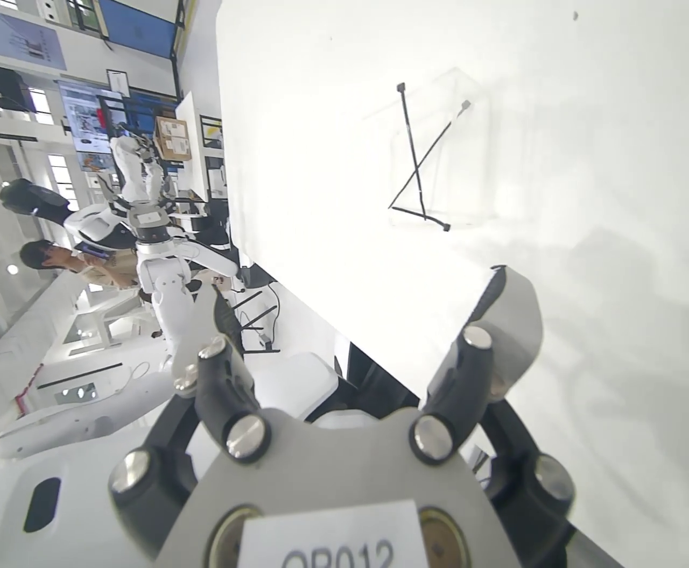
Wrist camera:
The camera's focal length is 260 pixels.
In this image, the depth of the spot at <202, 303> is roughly 10.6 cm.
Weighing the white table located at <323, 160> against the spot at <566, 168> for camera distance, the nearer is the spot at <566, 168>.
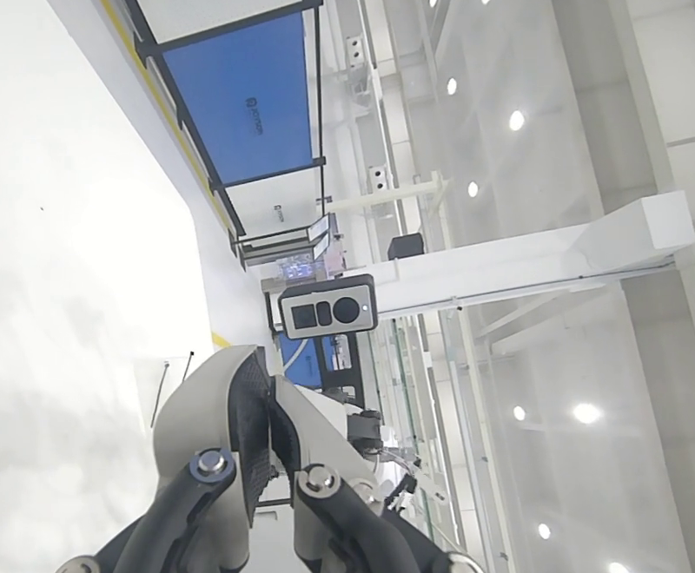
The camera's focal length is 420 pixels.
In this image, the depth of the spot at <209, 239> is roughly 287.7 cm.
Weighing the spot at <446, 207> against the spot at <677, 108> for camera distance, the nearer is the spot at <677, 108>.
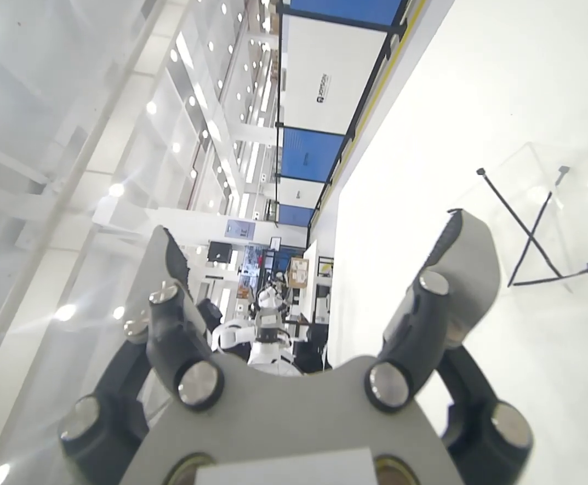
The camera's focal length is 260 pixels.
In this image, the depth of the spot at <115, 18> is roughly 328.2 cm.
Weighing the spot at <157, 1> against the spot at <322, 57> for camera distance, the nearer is the spot at <322, 57>.
